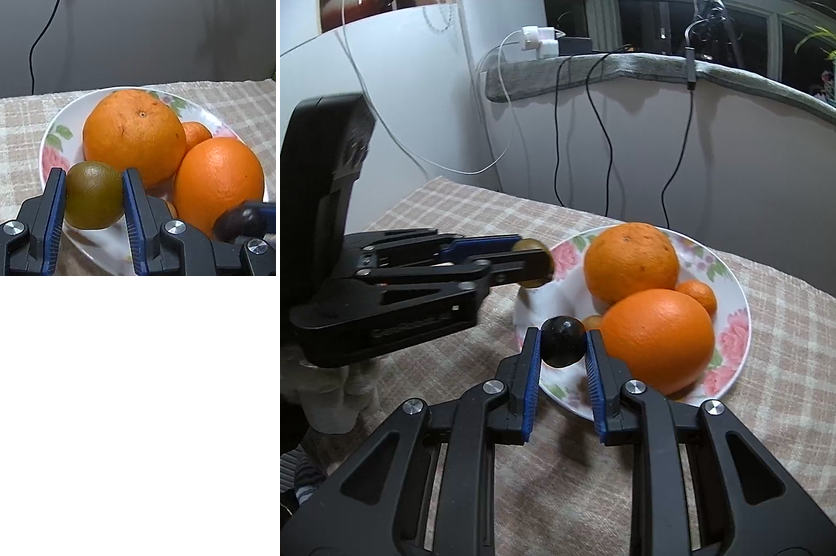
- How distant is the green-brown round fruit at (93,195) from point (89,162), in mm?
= 17
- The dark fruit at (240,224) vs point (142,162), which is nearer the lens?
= dark fruit at (240,224)
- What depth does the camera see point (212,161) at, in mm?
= 165
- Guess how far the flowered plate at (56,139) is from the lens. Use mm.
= 183
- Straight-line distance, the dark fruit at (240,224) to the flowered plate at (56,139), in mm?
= 130
